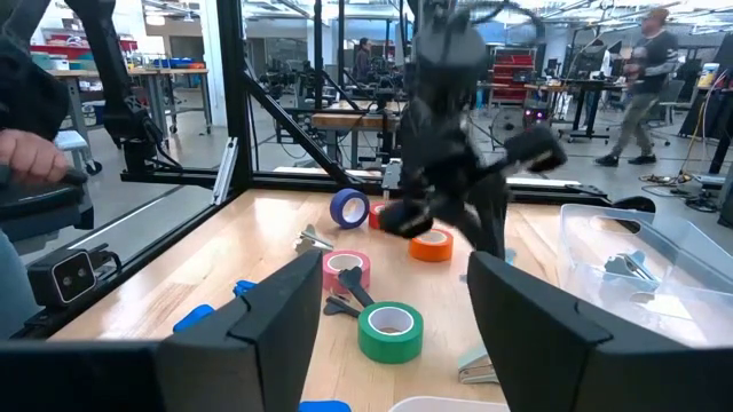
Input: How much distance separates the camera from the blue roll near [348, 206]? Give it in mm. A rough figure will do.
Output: Approximately 642 millimeters.
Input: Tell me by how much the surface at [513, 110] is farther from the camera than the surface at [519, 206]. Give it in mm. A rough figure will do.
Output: The gap is 3636 millimeters.
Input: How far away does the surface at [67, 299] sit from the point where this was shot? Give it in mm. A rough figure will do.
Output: Around 373 millimeters.
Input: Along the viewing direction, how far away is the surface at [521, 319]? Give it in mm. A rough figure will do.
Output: 75 millimeters.
